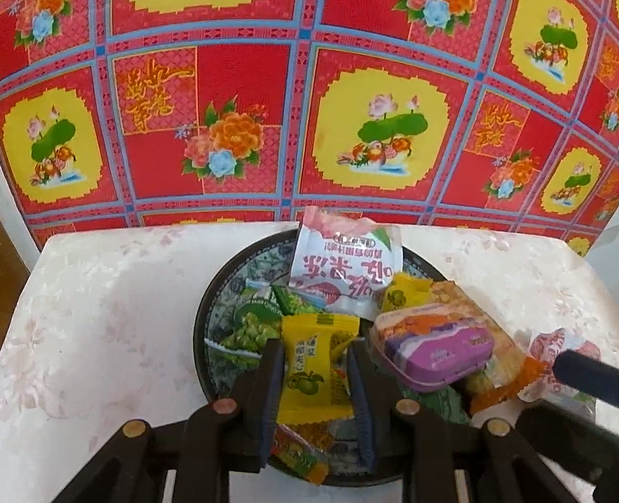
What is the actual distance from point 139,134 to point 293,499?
26.3 centimetres

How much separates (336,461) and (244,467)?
0.074 m

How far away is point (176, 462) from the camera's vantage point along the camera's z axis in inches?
2.43

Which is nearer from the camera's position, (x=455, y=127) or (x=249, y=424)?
(x=249, y=424)

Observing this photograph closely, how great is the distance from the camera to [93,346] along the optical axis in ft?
0.495

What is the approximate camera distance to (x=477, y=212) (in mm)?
304

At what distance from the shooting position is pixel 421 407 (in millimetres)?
74

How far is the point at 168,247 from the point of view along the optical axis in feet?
0.720

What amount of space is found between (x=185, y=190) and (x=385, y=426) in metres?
0.238

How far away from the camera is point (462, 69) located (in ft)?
0.624

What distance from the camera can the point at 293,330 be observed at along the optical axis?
0.396 feet

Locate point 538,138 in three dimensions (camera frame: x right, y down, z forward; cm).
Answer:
(24.1, -12.5, 23.8)

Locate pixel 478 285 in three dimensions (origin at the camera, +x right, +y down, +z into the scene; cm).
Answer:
(14.5, 2.7, 23.1)

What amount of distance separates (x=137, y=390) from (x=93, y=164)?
18.9 cm

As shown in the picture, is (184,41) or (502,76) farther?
(502,76)

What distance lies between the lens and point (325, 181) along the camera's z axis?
0.848 feet

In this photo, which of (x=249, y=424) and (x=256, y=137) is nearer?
(x=249, y=424)
